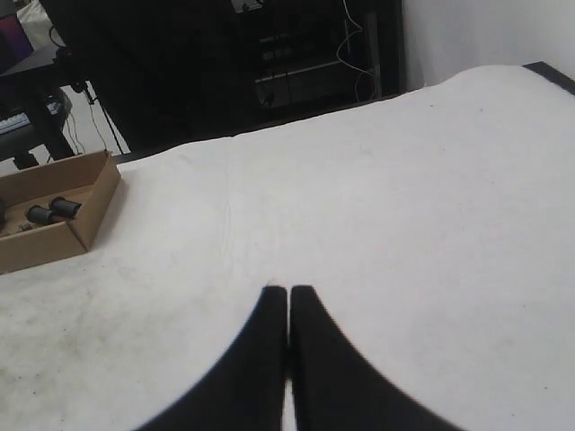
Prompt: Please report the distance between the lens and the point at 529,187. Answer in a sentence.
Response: The distance from the camera to the point at 529,187 comes out to 37.5 cm.

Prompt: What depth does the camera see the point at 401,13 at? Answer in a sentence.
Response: The camera is separated from the point at 401,13 by 127.3 cm.

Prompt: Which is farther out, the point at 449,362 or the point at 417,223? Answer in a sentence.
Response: Of the point at 449,362 and the point at 417,223, the one farther from the camera is the point at 417,223.

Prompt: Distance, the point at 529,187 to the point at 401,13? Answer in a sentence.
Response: The estimated distance from the point at 401,13 to the point at 529,187 is 104.2 cm.

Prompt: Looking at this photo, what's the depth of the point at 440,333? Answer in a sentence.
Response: The point at 440,333 appears at a camera distance of 28.0 cm.

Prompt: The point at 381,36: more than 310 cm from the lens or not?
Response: No.

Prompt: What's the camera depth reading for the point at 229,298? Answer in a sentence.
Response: The point at 229,298 lies at roughly 34.3 cm from the camera.

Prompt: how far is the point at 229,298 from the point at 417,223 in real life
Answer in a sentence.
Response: The 3D distance between the point at 417,223 and the point at 229,298 comes to 16.6 cm.

